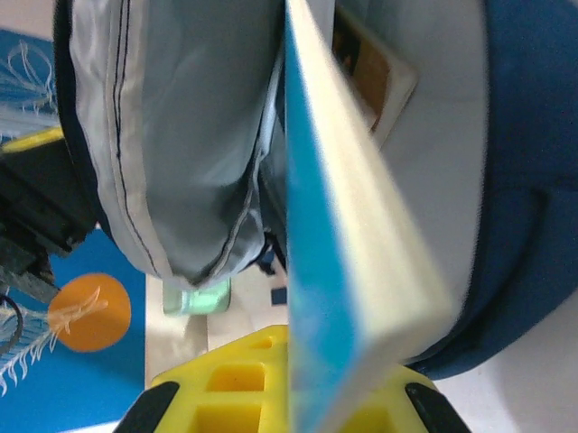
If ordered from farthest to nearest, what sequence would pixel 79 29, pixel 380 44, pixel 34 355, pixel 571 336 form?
pixel 34 355 > pixel 380 44 > pixel 571 336 > pixel 79 29

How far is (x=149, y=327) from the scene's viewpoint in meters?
0.80

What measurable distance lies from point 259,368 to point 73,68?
0.16 m

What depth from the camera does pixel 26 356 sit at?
0.68 m

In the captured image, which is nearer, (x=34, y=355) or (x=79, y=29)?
(x=79, y=29)

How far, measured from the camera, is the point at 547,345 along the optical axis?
8.30 inches

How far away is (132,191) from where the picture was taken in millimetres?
177

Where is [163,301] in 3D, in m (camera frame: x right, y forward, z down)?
(-0.277, 0.788, 0.190)

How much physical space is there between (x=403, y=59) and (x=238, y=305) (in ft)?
1.68

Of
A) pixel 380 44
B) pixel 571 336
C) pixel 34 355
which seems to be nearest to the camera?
pixel 571 336

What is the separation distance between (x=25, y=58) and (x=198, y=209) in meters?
0.66

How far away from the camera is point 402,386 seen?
2.46 inches

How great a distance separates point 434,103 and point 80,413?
2.704 ft

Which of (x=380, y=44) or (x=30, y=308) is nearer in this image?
(x=380, y=44)

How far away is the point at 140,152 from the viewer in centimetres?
16.8

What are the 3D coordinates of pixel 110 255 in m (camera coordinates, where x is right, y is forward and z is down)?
(-0.405, 0.810, 0.090)

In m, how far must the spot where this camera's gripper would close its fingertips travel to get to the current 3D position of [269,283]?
0.46

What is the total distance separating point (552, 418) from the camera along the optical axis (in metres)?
0.21

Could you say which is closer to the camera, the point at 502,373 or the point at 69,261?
the point at 502,373

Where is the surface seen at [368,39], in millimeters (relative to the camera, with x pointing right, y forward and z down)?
(65, 281, -142)

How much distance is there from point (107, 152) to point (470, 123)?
0.802 ft

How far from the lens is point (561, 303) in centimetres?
20.4

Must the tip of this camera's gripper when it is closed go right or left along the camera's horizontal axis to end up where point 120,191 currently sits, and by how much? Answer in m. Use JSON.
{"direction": "left", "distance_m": 0.085}

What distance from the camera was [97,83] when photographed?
0.493 ft

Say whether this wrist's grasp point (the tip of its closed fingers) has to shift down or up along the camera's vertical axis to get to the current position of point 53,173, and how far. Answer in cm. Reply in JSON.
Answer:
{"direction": "up", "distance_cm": 5.8}

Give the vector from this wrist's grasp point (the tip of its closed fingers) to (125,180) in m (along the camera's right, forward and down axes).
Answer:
(-0.081, 0.079, -0.051)

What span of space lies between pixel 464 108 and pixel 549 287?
140 millimetres
